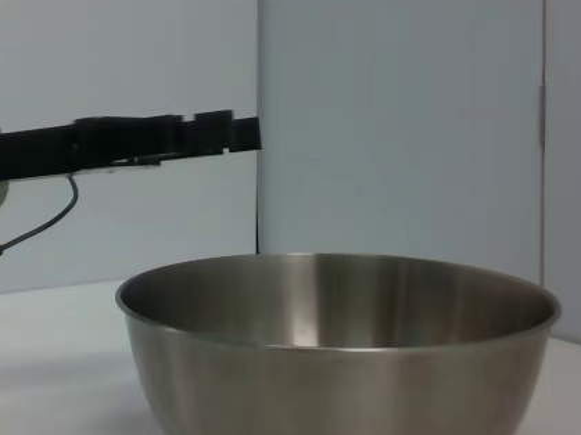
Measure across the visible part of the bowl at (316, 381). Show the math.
Physical span: about 17.7 cm
Opposite edges: (140, 380), (535, 380)
Apparent span = 535 - 140 = 395 px
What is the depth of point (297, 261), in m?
0.541
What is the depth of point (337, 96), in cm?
90.3
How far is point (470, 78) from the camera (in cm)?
75.1
